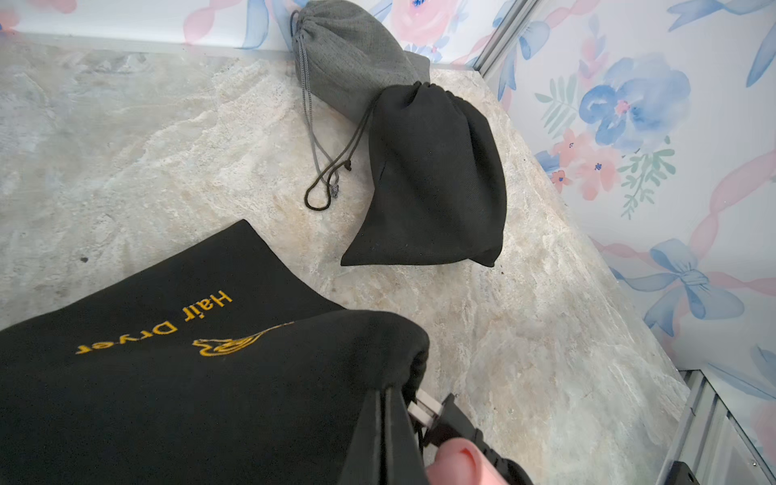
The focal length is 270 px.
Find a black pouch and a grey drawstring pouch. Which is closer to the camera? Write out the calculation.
Black pouch: at (435, 219), depth ≈ 27.3 cm
Grey drawstring pouch: at (351, 59), depth ≈ 31.6 cm
Compare the depths: 27.3 < 31.6
Closer to the camera: black pouch
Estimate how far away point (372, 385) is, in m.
0.139
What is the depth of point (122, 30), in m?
0.312
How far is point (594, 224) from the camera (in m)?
0.573
